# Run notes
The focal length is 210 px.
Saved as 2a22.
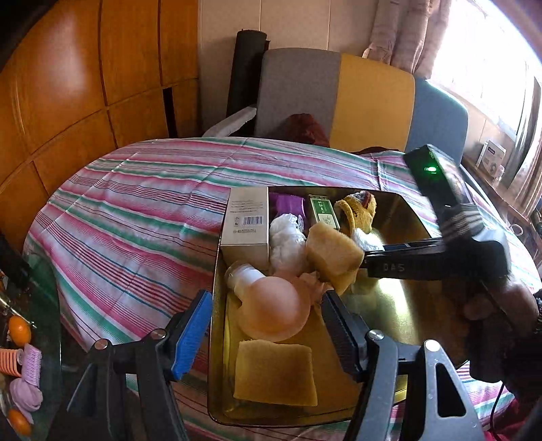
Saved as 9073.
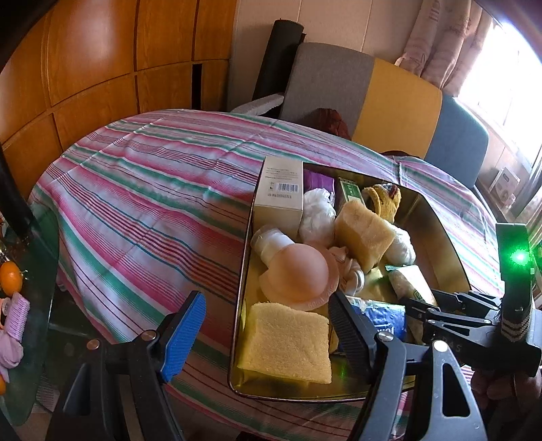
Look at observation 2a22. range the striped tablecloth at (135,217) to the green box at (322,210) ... 12.6 inches.
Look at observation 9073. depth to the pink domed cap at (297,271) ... 7.1 inches.
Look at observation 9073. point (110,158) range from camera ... 13.8 inches.
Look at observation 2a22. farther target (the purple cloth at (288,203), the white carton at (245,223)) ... The purple cloth.
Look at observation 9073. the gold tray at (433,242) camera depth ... 9.8 inches.
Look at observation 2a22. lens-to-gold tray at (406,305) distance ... 8.6 inches.
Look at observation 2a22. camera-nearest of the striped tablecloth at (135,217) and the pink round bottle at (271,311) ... The pink round bottle.
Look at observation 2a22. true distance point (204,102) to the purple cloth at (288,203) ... 53.3 inches.
